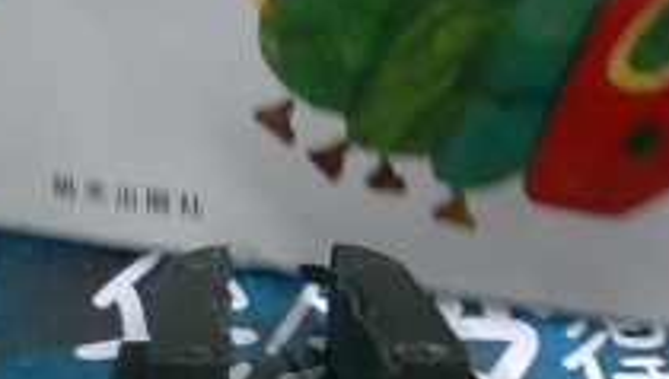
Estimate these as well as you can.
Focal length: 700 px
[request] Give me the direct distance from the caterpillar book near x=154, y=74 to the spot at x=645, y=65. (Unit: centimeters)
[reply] Roughly 6.4 centimeters in a straight line.
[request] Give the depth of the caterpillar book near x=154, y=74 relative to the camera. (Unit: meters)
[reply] Somewhere near 0.100 meters.
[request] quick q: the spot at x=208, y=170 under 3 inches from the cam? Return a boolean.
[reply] false
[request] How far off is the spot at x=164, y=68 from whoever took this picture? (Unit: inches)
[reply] It's 3.9 inches away.
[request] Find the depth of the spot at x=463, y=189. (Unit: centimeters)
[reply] About 10.7 centimeters from the camera.
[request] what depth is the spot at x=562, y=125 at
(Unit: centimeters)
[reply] That's 10.0 centimeters.
